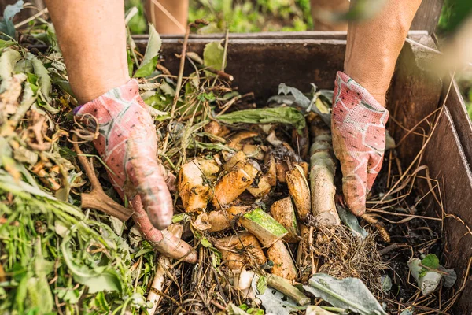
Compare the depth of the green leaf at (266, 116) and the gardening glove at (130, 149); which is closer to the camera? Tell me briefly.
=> The gardening glove is the nearer one.
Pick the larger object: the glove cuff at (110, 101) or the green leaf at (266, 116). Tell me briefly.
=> bigger is the green leaf
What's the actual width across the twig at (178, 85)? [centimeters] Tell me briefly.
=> Roughly 0.8 cm.
